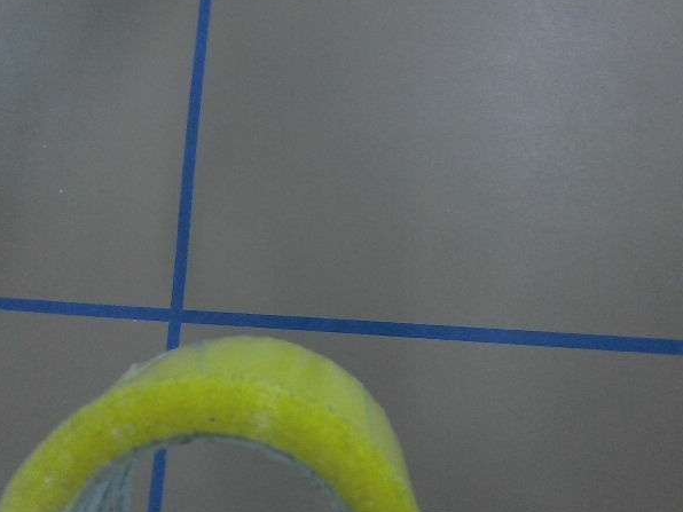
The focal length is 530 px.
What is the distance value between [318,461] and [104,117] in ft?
1.37

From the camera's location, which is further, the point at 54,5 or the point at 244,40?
the point at 54,5

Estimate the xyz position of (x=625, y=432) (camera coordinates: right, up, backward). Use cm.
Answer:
(18.5, -11.5, -34.3)

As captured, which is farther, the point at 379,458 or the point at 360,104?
the point at 360,104

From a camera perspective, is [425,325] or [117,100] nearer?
[425,325]

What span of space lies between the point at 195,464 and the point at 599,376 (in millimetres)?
288

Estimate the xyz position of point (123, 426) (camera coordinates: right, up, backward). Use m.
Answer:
(-0.043, -0.033, -0.103)

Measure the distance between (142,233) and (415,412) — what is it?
0.25m

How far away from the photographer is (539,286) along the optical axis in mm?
366

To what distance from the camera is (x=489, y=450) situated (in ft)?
1.16

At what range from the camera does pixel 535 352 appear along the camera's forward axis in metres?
0.36

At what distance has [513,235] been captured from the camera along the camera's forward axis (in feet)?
1.23

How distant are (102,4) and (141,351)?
303mm

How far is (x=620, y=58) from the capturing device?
0.38 metres

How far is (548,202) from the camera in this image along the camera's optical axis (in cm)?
37.4

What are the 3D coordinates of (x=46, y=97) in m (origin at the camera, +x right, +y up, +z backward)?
(-0.253, 0.135, -0.453)

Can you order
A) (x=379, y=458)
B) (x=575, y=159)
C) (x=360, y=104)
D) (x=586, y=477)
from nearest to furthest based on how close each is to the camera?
(x=379, y=458) < (x=586, y=477) < (x=575, y=159) < (x=360, y=104)

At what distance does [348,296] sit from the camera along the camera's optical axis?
38.5 centimetres

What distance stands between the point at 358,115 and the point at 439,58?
0.07 meters

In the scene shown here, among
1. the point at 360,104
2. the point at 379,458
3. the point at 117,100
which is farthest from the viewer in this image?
the point at 117,100

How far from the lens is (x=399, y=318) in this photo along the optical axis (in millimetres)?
377

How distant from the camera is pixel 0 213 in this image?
441 mm

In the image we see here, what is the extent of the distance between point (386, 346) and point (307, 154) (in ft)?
0.52
